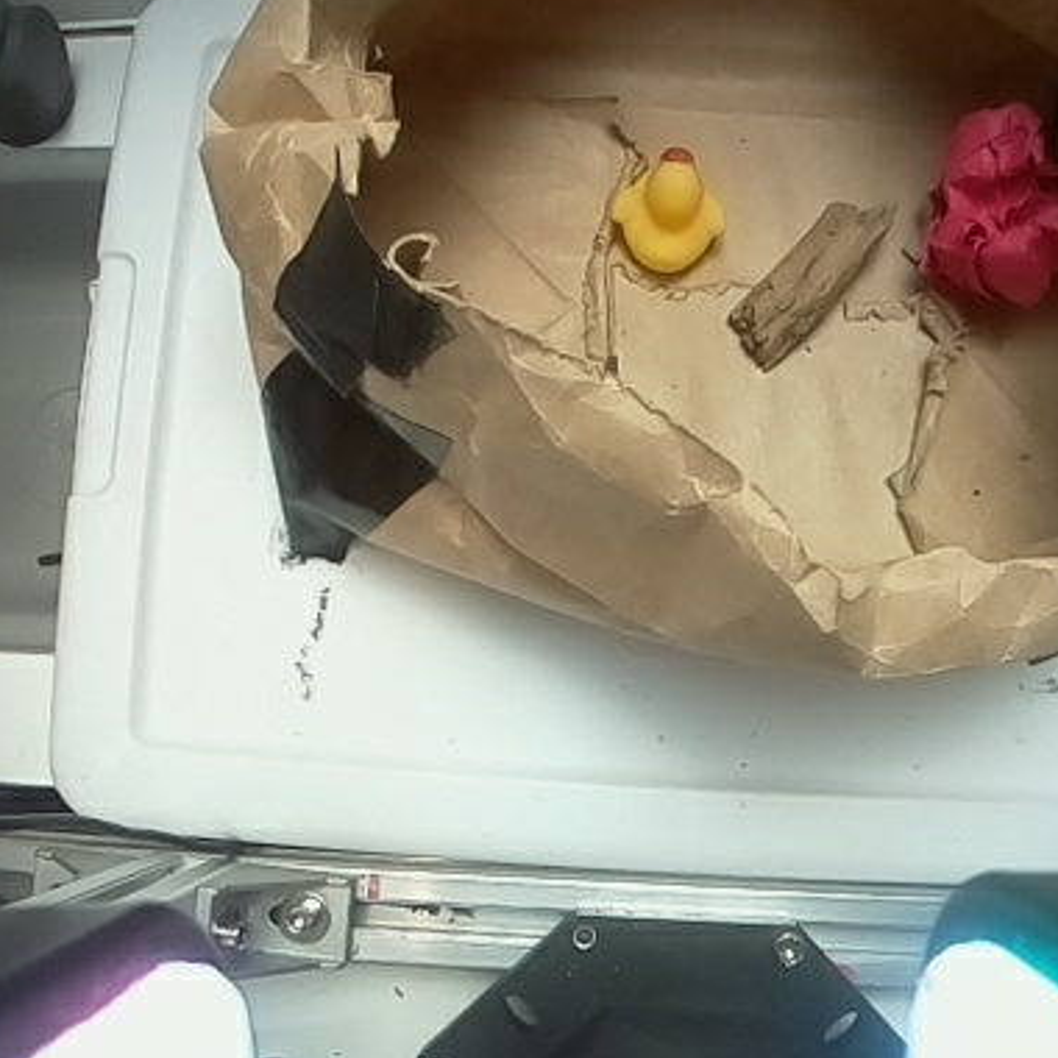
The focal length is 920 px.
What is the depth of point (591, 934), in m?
0.260
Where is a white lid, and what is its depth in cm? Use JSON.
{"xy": [677, 739], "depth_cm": 28.6}
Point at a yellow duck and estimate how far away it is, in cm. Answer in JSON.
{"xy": [669, 212], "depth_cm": 27.9}
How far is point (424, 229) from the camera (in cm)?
30.0
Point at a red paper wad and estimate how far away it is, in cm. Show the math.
Location: (1012, 207)
Edge pixels: (996, 304), (1042, 120)
Size in the image = √((1042 − 996)² + (304 − 120)²) = 190 px
Actual size ≈ 5.2 cm
Depth = focal length × actual size / size in the image = 920 × 5.2 / 190 = 25.2 cm
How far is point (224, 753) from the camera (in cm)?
29.1
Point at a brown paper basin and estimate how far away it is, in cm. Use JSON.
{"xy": [622, 488], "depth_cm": 17.2}
